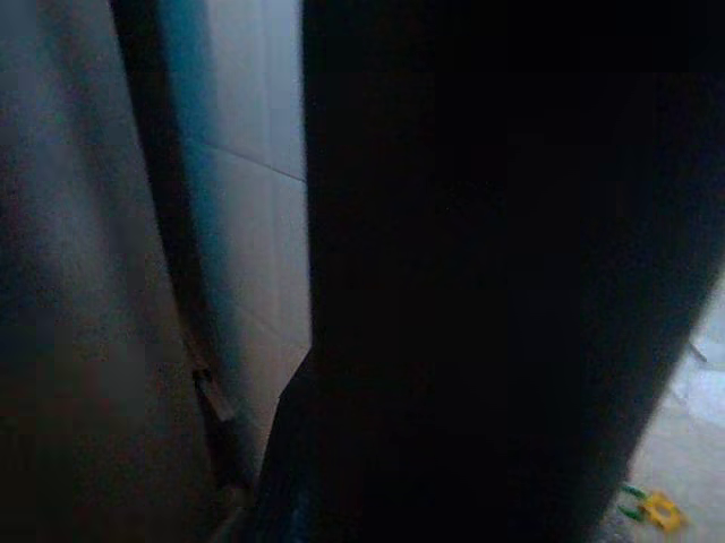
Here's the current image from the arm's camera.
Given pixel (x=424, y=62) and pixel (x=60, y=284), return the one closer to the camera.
Pixel (x=424, y=62)
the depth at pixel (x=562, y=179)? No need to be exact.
7 centimeters
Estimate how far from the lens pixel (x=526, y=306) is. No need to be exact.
7 centimeters
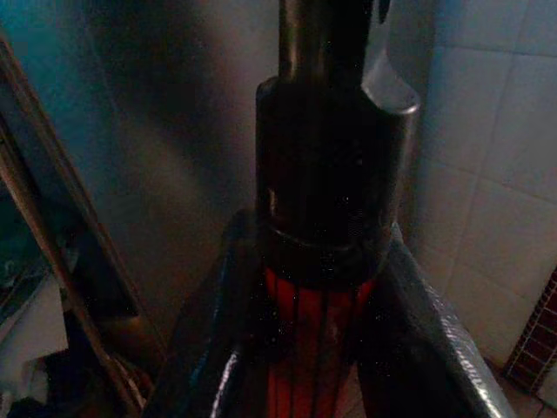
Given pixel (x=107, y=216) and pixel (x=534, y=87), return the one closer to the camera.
Pixel (x=107, y=216)
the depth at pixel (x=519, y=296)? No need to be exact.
76 centimeters
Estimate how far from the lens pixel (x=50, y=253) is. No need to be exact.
58 centimeters
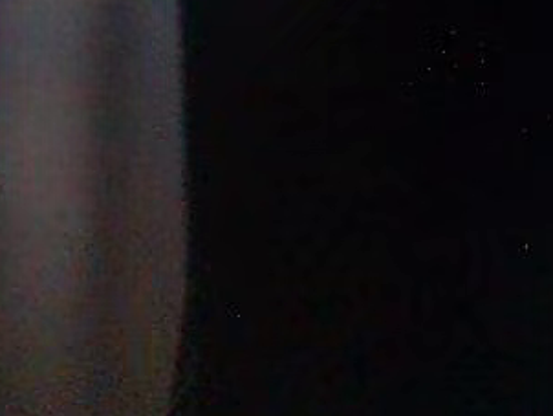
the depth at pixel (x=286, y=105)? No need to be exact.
8 centimeters
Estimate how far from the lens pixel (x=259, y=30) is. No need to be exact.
7 centimeters
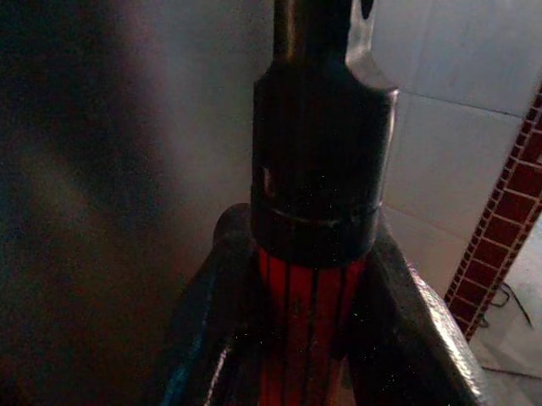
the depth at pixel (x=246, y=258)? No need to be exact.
7 centimeters
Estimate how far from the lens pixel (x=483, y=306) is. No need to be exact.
68 centimeters
